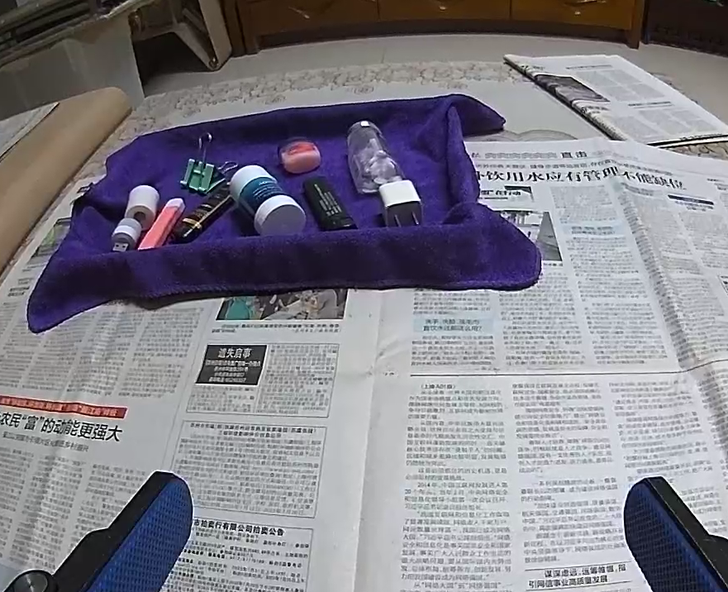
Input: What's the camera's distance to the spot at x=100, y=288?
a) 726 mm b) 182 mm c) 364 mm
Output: c) 364 mm
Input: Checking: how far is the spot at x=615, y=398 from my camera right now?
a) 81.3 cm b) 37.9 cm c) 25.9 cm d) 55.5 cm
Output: c) 25.9 cm
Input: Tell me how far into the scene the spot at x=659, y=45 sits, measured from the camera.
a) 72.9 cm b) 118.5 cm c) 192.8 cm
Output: c) 192.8 cm
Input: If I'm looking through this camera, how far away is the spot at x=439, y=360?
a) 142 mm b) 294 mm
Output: b) 294 mm
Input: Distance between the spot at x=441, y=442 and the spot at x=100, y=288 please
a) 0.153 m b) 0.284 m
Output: b) 0.284 m
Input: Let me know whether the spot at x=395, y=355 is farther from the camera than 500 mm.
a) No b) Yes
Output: a) No
